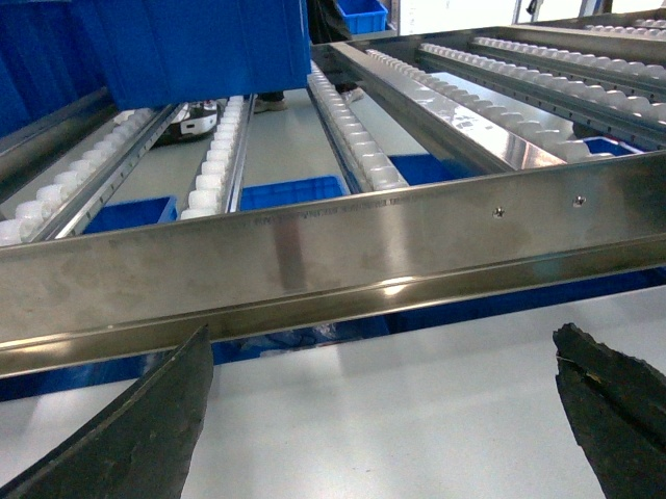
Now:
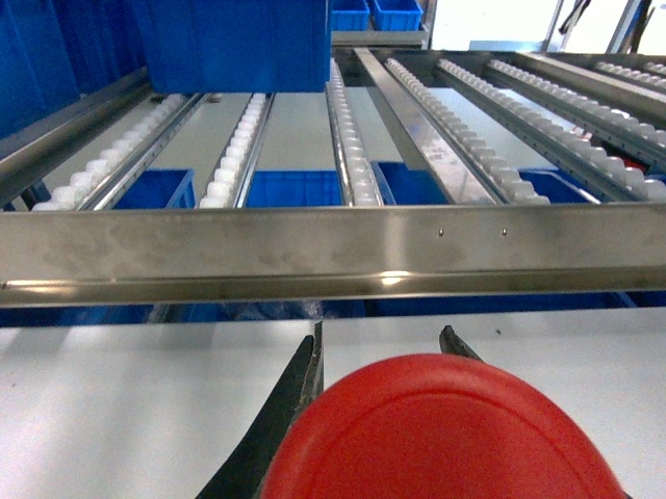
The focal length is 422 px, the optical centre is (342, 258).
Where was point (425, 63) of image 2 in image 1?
[406, 51]
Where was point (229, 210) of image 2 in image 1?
[220, 217]
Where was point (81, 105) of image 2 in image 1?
[32, 128]
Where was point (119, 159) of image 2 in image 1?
[78, 182]
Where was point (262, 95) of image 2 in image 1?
[240, 97]
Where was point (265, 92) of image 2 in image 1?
[243, 94]
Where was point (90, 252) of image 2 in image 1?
[39, 299]
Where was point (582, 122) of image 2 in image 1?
[595, 80]
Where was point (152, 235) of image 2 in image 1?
[120, 265]
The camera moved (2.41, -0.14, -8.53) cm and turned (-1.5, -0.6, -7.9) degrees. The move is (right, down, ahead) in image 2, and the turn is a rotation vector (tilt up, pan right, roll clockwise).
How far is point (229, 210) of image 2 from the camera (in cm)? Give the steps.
In image 1: (220, 217)
Lens distortion: small
Without the rotation = (220, 217) rotated by (1.5, 0.6, 7.9) degrees = (232, 190)
Disparity in y = 190 - 210 = -20 px
Pixels from centre = 190 - 258 = -68 px
Depth = (focal length * move down - pixels from centre * move ahead) / disparity = (422 * (-0.14) - (-68) * (-8.53)) / (-20) = (-59.08 - 580.04) / (-20) = -639.12 / (-20) = 32.0 cm
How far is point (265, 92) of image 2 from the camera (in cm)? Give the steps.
In image 1: (243, 94)
Lens distortion: small
Without the rotation = (243, 94) rotated by (1.5, 0.6, 7.9) degrees = (271, 70)
Disparity in y = 70 - 92 = -22 px
Pixels from centre = 70 - 258 = -188 px
Depth = (focal length * move down - pixels from centre * move ahead) / disparity = (422 * (-0.14) - (-188) * (-8.53)) / (-22) = (-59.08 - 1603.64) / (-22) = -1662.72 / (-22) = 75.6 cm
